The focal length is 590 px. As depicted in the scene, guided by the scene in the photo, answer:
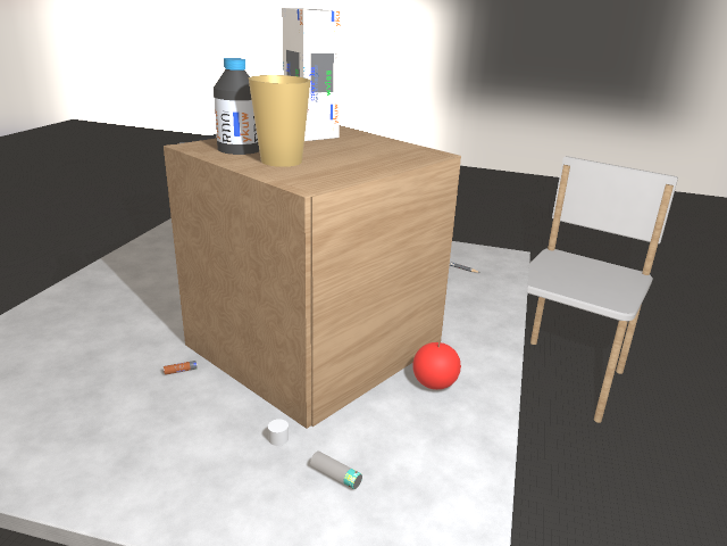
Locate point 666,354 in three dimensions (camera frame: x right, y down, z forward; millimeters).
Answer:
(1359, 365, 2556)

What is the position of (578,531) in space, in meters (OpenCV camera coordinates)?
(0.629, 0.755, 1.679)

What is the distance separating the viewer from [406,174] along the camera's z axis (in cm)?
82.6

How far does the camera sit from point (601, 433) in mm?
2065

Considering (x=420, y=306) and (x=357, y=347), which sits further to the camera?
(x=420, y=306)

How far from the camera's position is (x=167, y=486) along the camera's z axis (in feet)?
2.46

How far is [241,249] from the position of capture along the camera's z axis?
82.9cm

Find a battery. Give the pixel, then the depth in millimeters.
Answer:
(336, 470), 754 millimeters

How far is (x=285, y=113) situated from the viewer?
0.78 m

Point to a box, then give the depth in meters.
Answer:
(315, 63), 0.918 meters

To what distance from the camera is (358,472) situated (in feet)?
2.46

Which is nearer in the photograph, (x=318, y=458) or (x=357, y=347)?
(x=318, y=458)

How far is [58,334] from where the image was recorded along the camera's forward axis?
3.470 ft

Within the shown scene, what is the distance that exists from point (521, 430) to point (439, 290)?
1277 millimetres

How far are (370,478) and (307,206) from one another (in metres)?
0.36

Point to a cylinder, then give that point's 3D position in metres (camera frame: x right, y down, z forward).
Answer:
[278,432], at (-0.115, 0.218, 0.810)

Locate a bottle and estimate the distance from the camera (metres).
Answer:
[234,110], 0.839 metres

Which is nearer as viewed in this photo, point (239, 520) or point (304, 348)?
point (239, 520)

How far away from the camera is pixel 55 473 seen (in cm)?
76.6

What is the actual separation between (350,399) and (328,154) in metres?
0.38

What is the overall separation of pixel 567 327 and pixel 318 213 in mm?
2296
